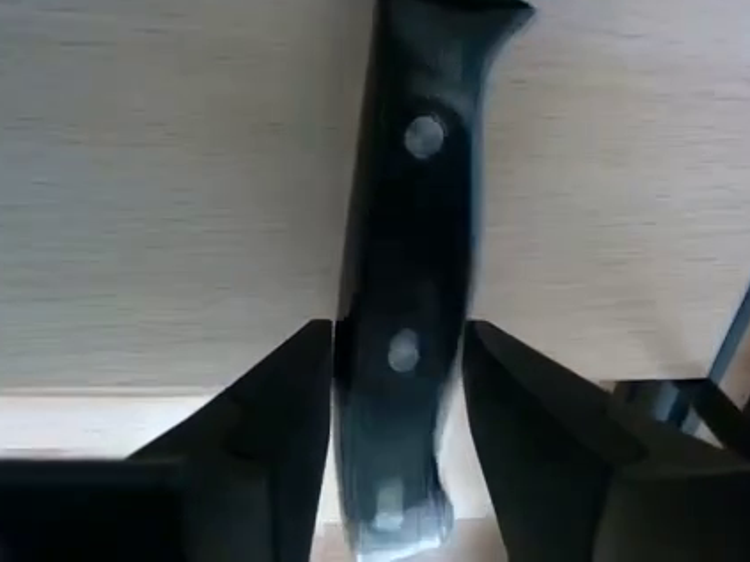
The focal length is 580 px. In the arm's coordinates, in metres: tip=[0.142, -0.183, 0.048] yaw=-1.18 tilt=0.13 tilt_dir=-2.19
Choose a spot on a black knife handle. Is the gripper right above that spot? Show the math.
Black knife handle: at (401, 261)
Spot straight below the gripper: (400, 343)
Gap right in the image ≈ -0.001 m
Gap up in the image ≈ 0.021 m
Image right, in the arm's axes = (cos(yaw), sin(yaw)) = (cos(-1.18), sin(-1.18)) = (0.381, -0.925)
Image up, in the arm's axes = (-sin(yaw), cos(yaw)) = (0.925, 0.381)
Move = gap right × image right + gap up × image up = -0.001 × (0.381, -0.925) + 0.021 × (0.925, 0.381) = (0.019, 0.009) m
New position = tip + move = (0.142, -0.183) + (0.019, 0.009) = (0.161, -0.174) m
Length of the move = √(0.019² + 0.009²) = 0.021 m
Lined up (within 0.02 m)? 0.021 ≥ 0.02, so no
